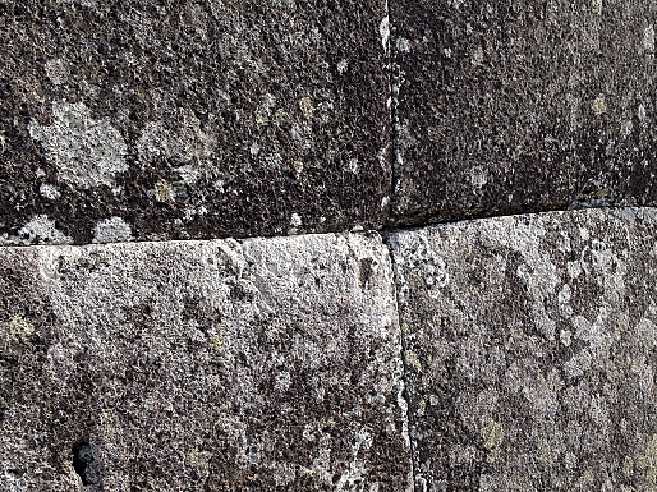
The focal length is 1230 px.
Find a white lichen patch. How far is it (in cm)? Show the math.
Position in the image: (82, 146)
Edge pixels: (31, 123), (118, 174)
Size in the image = √((118 − 31)² + (174 − 123)²) = 101 px
Physical size ≈ 16.6 cm
Depth = focal length × physical size / size in the image = 1230 × 16.6 / 101 = 202.2 cm
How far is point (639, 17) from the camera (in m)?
2.876
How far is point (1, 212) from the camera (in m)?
1.976
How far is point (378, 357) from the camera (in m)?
2.345
